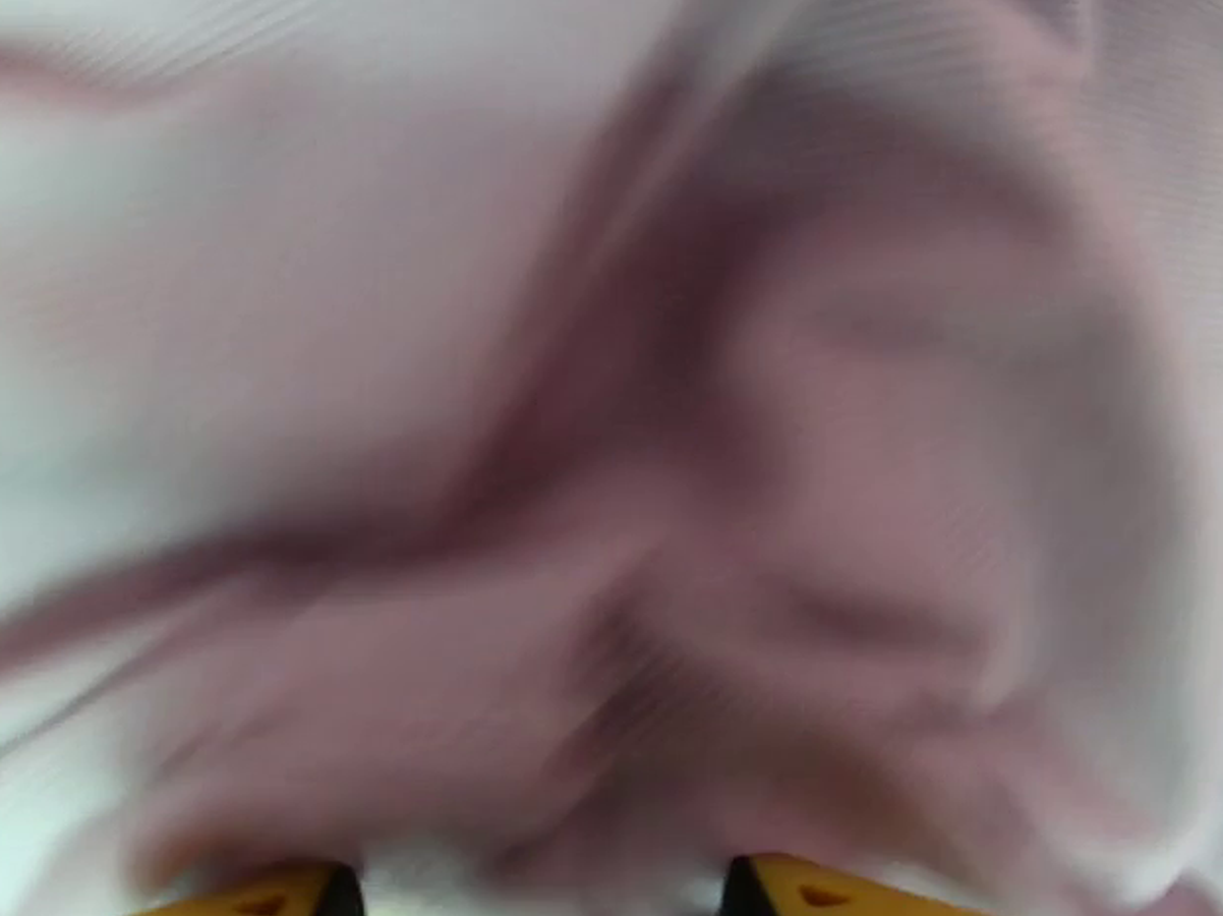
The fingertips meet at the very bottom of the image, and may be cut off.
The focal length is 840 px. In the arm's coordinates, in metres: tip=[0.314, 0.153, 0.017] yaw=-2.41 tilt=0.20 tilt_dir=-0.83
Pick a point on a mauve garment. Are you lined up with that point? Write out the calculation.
Mauve garment: pixel (563, 390)
Where the gripper would land: (551, 870)
Gap right in the picture ≈ 0.001 m
Gap up in the picture ≈ 0.058 m
Picture right, in the arm's axes = (cos(yaw), sin(yaw)) = (cos(-2.41), sin(-2.41)) = (-0.744, -0.668)
Picture up, in the arm's axes = (-sin(yaw), cos(yaw)) = (0.668, -0.744)
Move = gap right × picture right + gap up × picture up = 0.001 × (-0.744, -0.668) + 0.058 × (0.668, -0.744) = (0.038, -0.044) m
Goal = tip + move = (0.314, 0.153) + (0.038, -0.044) = (0.352, 0.109) m
Distance to move = √(0.038² + (-0.044)²) = 0.058 m
Lined up (within 0.02 m)? 0.058 ≥ 0.02, so no
